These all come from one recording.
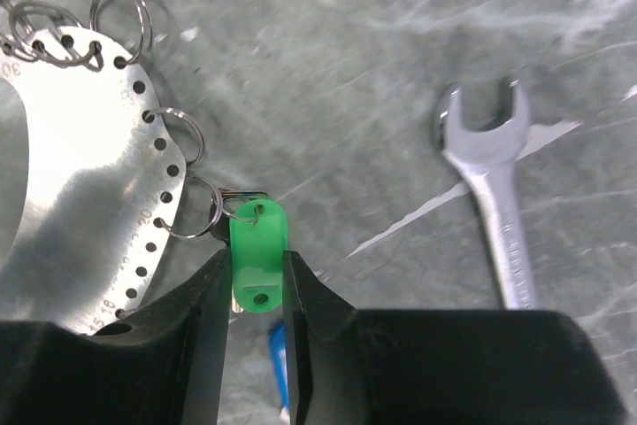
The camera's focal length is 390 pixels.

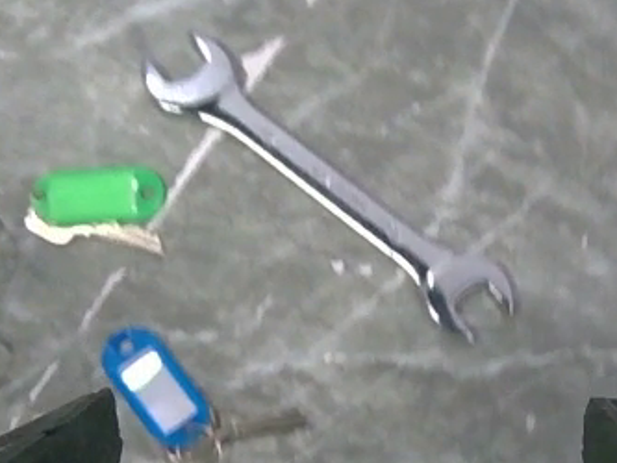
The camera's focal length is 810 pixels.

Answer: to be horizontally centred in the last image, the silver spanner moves right.
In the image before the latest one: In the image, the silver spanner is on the right.
